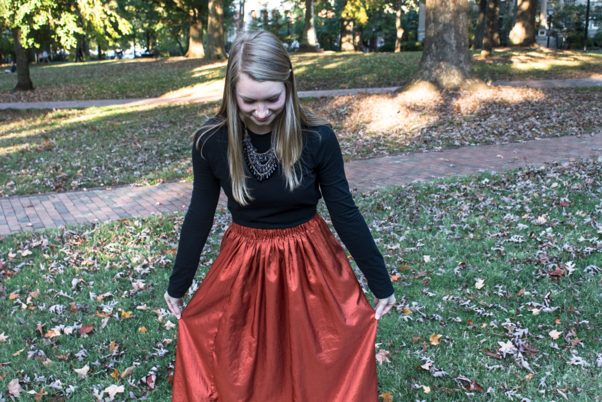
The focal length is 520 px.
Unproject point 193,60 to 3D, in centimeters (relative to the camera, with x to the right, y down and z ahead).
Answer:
(-652, -845, 3153)

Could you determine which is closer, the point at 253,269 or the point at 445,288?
the point at 253,269

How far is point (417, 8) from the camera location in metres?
51.2

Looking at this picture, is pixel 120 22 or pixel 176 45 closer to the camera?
pixel 120 22

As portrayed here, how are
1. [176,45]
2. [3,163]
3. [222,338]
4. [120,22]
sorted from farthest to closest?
[176,45] → [120,22] → [3,163] → [222,338]

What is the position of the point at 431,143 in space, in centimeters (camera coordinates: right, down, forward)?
(253, -112, 1013)

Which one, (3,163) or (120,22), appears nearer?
(3,163)

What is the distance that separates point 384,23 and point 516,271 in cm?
4664

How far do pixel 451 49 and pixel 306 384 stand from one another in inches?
505

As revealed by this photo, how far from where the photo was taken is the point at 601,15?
1433 inches

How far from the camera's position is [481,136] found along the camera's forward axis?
10289 millimetres

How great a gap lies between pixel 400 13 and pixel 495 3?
63.1 feet

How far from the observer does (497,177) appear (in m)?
7.12

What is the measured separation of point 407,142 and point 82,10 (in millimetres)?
10701

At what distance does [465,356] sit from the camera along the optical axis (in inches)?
139

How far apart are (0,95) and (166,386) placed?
67.8 ft

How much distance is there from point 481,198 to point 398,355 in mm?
3344

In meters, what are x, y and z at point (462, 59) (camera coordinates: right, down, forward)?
(4.26, -3.72, 13.74)

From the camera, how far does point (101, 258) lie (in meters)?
5.38

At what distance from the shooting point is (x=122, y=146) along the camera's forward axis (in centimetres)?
1109

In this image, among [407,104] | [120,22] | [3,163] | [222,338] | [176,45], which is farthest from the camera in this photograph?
[176,45]

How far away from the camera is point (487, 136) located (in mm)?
10297

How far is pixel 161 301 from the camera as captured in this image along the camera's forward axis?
14.8ft
